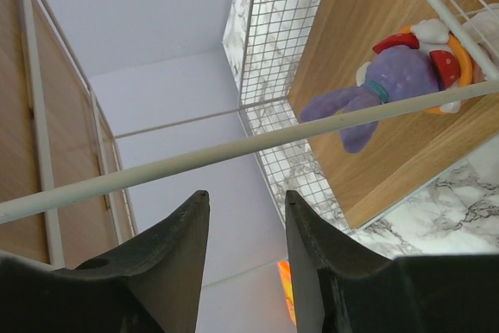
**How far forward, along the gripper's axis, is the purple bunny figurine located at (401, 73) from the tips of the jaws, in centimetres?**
I'd say 4.4cm.

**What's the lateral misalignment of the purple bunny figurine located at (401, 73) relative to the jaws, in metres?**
Looks like 0.070m right.

